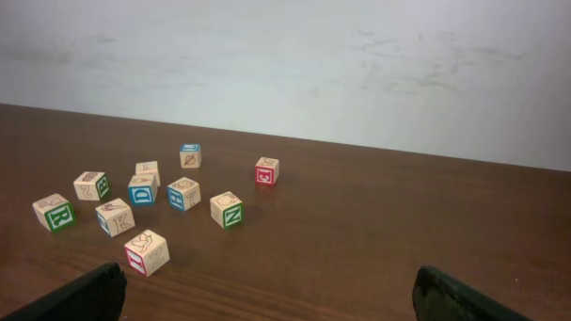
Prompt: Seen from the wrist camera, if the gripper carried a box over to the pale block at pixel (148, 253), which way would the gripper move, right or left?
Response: left

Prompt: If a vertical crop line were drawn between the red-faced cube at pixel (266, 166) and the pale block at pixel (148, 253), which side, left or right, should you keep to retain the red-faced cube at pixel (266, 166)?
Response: right

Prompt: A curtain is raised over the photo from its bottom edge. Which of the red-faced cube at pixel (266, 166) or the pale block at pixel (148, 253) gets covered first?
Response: the pale block

